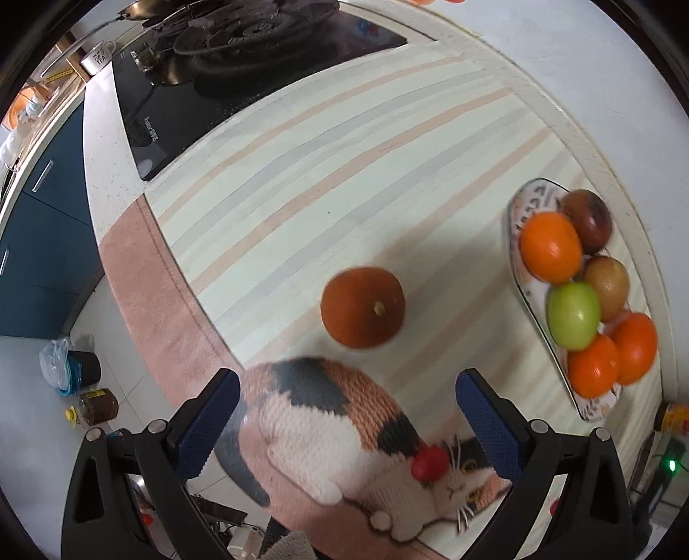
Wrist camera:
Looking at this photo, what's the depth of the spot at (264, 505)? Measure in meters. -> Roughly 0.173 m.
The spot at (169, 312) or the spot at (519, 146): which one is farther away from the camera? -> The spot at (519, 146) is the more distant one.
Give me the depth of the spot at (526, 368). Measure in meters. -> Estimated at 0.196 m.
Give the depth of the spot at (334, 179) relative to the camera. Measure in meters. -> I'd say 0.213 m.
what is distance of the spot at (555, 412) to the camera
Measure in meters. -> The depth is 0.191 m.
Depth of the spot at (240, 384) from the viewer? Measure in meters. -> Roughly 0.189 m from the viewpoint.
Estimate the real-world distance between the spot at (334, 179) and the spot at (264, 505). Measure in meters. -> Roughly 0.299 m in a straight line.
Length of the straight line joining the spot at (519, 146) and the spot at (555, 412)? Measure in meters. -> roughly 0.301 m
